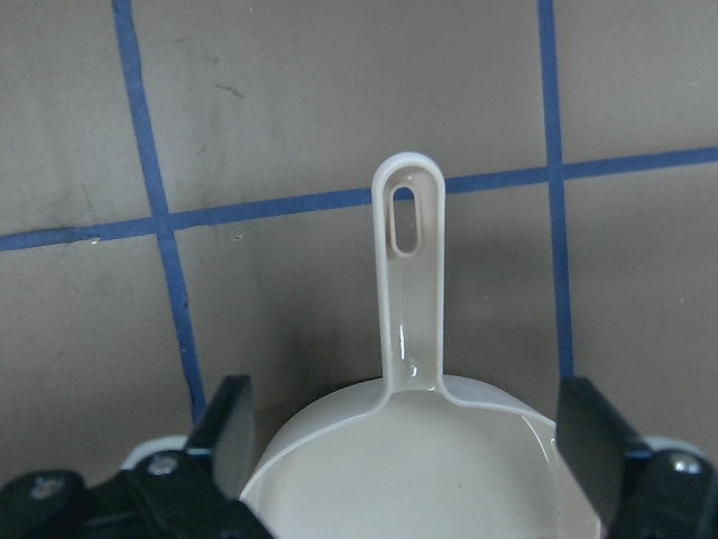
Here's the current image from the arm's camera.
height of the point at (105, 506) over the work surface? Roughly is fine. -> About 22 cm.
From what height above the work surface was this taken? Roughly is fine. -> About 31 cm.
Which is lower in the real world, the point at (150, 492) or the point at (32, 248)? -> The point at (32, 248).
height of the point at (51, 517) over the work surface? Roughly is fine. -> About 23 cm.
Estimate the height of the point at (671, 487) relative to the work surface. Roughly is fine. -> About 23 cm.
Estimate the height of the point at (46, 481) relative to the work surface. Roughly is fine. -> About 22 cm.
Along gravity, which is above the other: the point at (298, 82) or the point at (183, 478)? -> The point at (183, 478).
